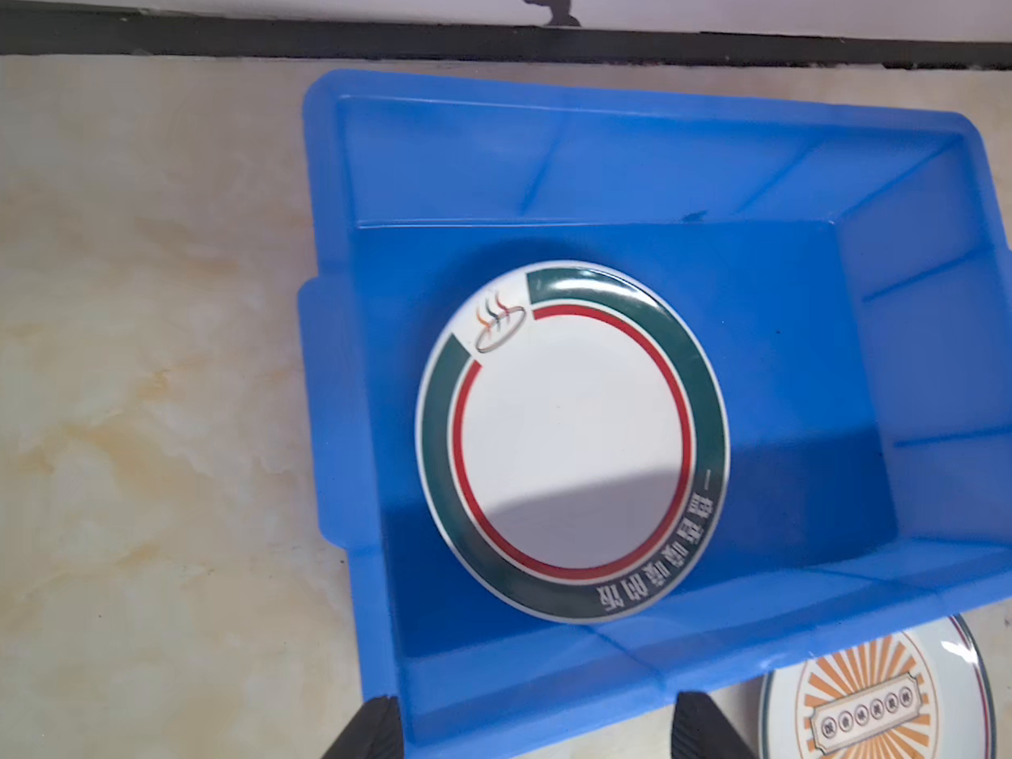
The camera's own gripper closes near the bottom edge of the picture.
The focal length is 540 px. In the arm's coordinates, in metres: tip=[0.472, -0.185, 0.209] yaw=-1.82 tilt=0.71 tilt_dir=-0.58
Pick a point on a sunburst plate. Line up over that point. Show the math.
Sunburst plate: pixel (873, 748)
Spot straight below the gripper: (420, 609)
Offset right in the picture ≈ 0.286 m
Offset up in the picture ≈ -0.088 m
Picture right, in the arm's axes = (cos(yaw), sin(yaw)) = (cos(-1.82), sin(-1.82)) = (-0.247, -0.969)
Picture up, in the arm's axes = (-sin(yaw), cos(yaw)) = (0.969, -0.247)
Move = offset right × picture right + offset up × picture up = 0.286 × (-0.247, -0.969) + (-0.088) × (0.969, -0.247) = (-0.156, -0.255) m
New position = tip + move = (0.472, -0.185) + (-0.156, -0.255) = (0.316, -0.440) m
Length of the move = √((-0.156)² + (-0.255)²) = 0.299 m
Already lined up (within 0.02 m)? 0.299 ≥ 0.02, so no
